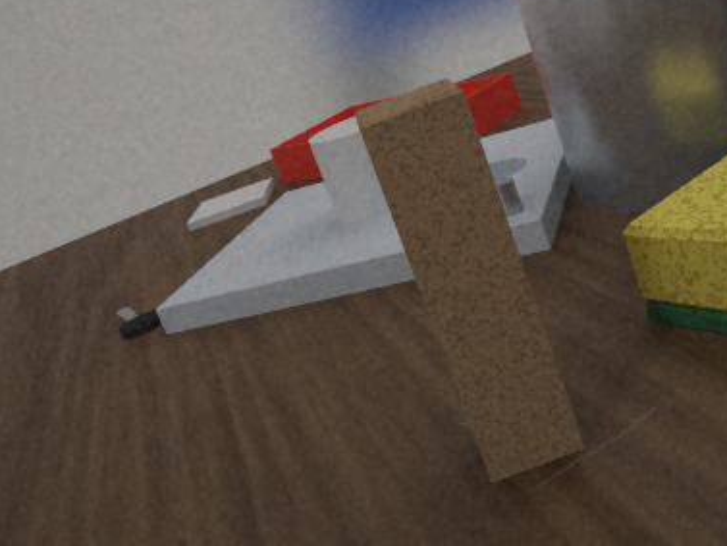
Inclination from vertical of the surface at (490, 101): 1°
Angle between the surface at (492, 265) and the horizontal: 90°
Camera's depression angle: 18°
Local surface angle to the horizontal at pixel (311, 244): 0°
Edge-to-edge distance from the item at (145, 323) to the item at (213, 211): 13 cm
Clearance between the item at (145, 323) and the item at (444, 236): 22 cm
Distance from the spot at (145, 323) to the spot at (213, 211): 17 cm
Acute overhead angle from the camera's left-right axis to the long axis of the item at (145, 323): 51°
